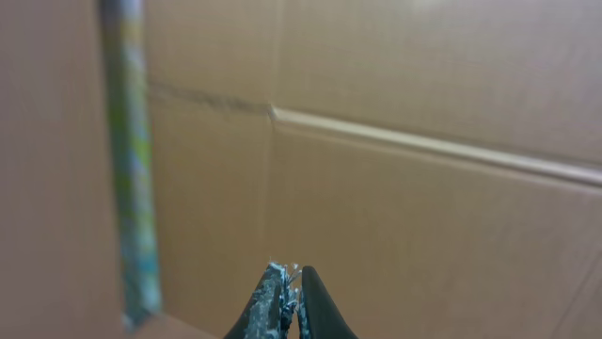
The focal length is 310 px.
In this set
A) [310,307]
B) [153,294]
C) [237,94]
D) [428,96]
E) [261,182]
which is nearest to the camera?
[310,307]

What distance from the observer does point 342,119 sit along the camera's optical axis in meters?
0.35

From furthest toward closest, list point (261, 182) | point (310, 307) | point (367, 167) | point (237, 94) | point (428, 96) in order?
point (261, 182), point (237, 94), point (367, 167), point (428, 96), point (310, 307)

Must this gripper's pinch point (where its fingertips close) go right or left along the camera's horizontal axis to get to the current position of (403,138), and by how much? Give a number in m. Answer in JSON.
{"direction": "right", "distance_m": 0.116}

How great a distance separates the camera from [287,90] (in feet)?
1.20

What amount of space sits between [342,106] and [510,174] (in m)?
0.19

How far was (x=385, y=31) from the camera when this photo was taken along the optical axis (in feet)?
1.02

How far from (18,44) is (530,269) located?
59.7 centimetres

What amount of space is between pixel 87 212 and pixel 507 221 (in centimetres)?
52.9

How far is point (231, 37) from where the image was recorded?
1.208 feet

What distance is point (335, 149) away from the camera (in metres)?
0.37

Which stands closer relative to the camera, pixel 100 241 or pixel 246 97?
pixel 246 97

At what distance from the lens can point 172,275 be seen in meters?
0.57

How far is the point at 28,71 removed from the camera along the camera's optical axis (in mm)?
321

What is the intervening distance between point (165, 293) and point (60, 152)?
1.155ft

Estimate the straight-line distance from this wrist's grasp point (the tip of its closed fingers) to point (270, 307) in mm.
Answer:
31

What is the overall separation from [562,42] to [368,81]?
0.17 m

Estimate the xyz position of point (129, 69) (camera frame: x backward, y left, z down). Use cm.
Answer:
(-42.7, 23.8, -13.9)

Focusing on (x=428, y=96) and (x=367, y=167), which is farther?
(x=367, y=167)

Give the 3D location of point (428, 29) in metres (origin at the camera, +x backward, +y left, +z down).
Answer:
(-0.296, -0.127, -0.135)

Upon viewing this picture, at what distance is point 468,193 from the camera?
334 millimetres

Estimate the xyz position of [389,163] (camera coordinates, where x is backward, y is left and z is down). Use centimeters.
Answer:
(-35.3, -10.6, -0.5)

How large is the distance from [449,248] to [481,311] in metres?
0.10

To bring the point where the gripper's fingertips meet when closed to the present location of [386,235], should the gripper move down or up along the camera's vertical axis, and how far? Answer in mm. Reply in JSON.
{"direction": "down", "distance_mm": 51}

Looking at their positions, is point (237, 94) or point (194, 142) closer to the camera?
point (237, 94)

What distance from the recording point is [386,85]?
0.33m

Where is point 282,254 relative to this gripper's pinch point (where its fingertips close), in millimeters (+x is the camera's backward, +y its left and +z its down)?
(-362, 24, 95)
